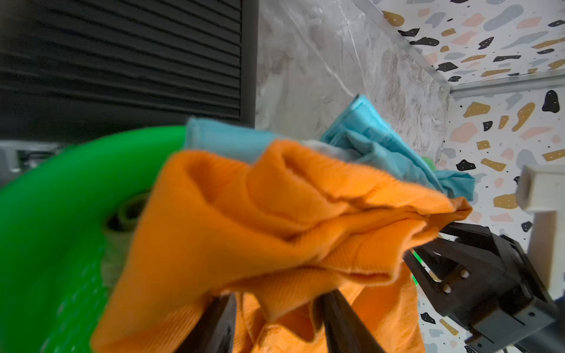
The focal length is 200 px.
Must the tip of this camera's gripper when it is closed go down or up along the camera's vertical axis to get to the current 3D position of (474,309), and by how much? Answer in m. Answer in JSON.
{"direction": "down", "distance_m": 0.044}

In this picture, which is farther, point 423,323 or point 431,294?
point 423,323

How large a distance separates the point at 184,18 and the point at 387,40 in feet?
1.041

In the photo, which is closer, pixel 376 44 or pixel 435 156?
pixel 376 44

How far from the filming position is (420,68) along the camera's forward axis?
383mm

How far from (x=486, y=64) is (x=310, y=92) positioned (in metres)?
0.530

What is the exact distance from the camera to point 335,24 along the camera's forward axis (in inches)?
9.00

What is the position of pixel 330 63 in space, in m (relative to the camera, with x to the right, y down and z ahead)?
(0.061, -0.130, 0.235)

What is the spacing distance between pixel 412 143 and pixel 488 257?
12.44 inches

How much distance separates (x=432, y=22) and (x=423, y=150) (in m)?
0.241

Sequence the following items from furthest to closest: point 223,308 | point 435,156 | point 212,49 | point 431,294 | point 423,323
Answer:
point 423,323 > point 435,156 > point 431,294 > point 212,49 > point 223,308

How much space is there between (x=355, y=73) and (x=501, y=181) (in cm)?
58.0

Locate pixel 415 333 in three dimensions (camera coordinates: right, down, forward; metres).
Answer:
(0.152, 0.159, 0.220)

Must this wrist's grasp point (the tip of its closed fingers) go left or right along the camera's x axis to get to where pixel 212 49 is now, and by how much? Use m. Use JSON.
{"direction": "left", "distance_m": 0.035}

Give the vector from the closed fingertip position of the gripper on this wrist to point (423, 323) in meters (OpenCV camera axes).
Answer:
(0.506, 0.421, 0.600)

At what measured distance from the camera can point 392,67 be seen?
1.051 feet

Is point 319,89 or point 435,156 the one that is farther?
point 435,156

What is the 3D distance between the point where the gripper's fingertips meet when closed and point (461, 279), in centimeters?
16.1

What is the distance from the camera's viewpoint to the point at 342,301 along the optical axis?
69 millimetres

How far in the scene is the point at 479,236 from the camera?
0.603 ft

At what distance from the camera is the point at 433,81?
0.436 m

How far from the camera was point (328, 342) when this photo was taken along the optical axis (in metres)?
0.069

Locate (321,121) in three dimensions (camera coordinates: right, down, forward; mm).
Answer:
(52, -68, 244)

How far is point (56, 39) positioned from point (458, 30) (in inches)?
20.78

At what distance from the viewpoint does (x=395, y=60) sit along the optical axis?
0.321 m

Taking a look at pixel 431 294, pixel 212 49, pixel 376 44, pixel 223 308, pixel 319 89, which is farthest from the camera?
pixel 376 44

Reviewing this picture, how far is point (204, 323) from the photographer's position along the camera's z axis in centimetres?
6.0
